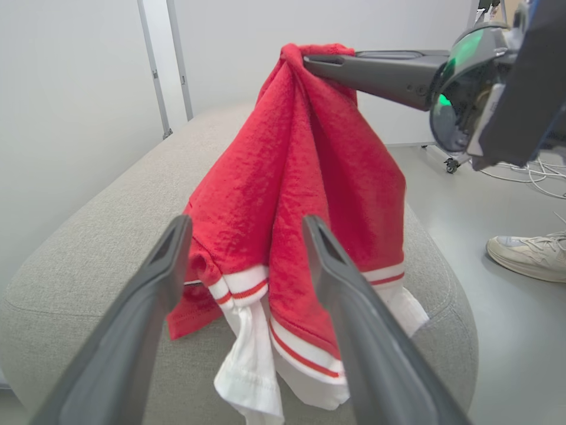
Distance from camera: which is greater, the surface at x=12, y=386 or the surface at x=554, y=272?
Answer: surface at x=554, y=272
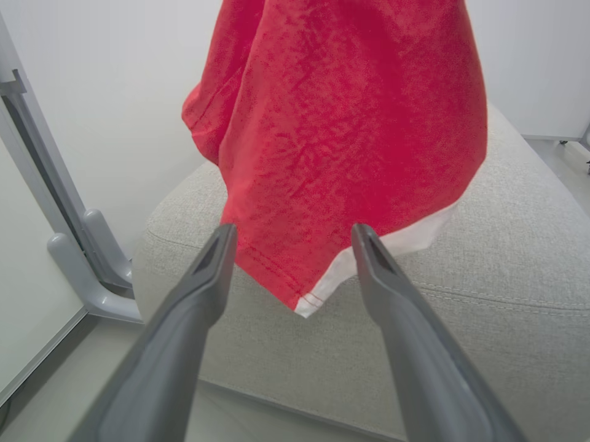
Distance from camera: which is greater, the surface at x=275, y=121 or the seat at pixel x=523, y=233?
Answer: seat at pixel x=523, y=233
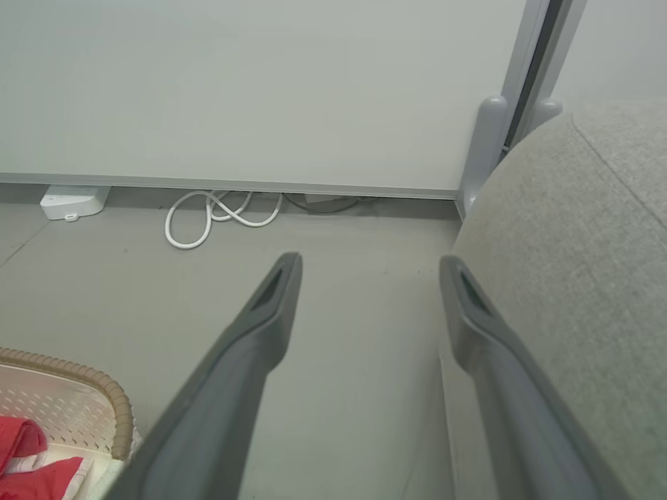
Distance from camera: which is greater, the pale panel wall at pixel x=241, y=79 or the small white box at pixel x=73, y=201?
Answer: small white box
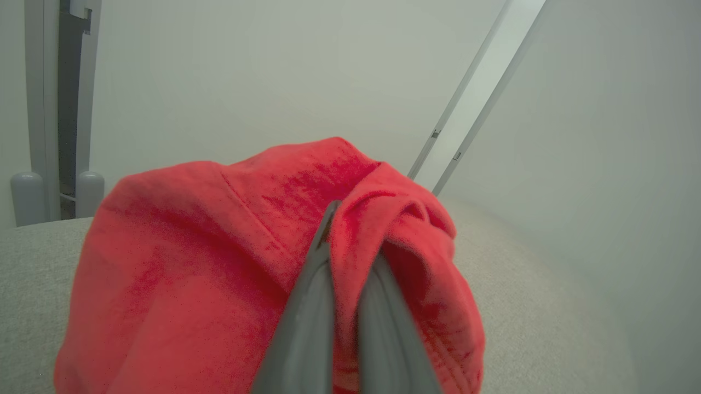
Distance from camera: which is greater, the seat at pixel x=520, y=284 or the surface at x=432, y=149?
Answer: surface at x=432, y=149
